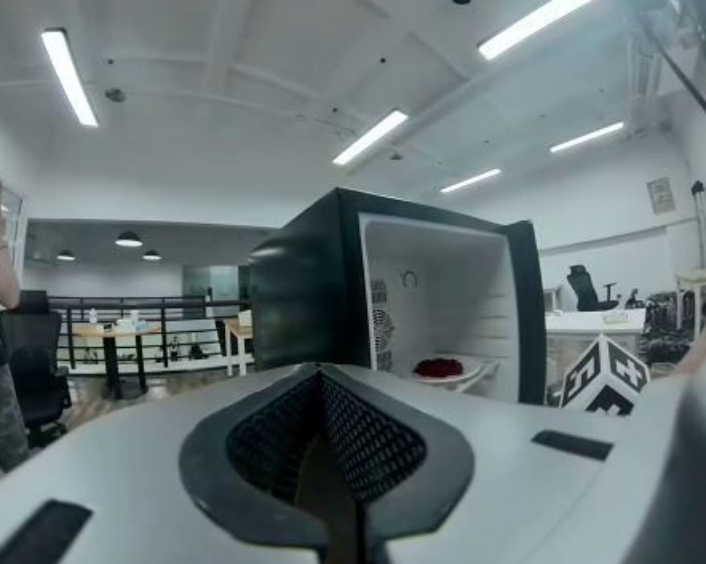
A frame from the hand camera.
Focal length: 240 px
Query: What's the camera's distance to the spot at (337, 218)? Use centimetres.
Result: 20.5 centimetres
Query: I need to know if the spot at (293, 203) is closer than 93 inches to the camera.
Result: no
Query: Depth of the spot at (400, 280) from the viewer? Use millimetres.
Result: 549 millimetres
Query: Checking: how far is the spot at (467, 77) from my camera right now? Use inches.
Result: 92.7 inches
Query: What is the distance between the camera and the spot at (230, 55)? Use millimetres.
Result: 1724 millimetres
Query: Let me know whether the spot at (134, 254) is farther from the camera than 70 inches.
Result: yes
